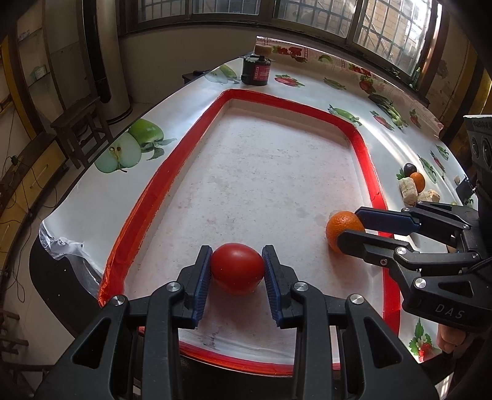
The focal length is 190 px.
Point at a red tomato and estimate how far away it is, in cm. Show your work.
Position in the image: (237, 268)
Edges: (214, 250), (258, 284)
Span in pixels = √((258 - 214)² + (284 - 250)²) = 56 px
Physical span ≈ 3.2 cm
Depth = focal length × physical span / span in pixels = 190 × 3.2 / 56 = 10.9 cm
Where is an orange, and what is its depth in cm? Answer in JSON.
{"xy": [342, 229], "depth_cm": 12.5}
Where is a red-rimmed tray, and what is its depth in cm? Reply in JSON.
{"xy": [366, 160], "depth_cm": 19.4}
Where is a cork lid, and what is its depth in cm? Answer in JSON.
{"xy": [263, 50], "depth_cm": 28.0}
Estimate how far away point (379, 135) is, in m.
0.295
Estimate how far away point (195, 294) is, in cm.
7.6
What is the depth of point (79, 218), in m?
0.132
